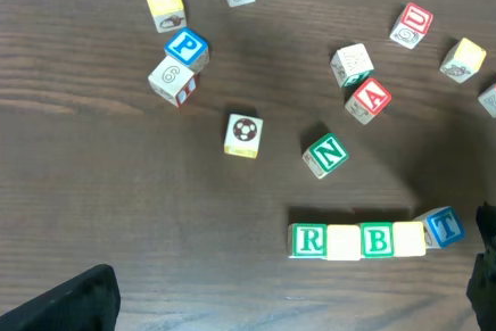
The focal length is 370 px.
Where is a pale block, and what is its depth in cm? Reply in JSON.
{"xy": [342, 234], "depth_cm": 32.2}
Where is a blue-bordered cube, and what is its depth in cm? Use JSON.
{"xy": [186, 47], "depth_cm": 33.9}
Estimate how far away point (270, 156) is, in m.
0.359
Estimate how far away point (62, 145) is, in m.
0.331
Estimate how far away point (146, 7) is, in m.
0.376
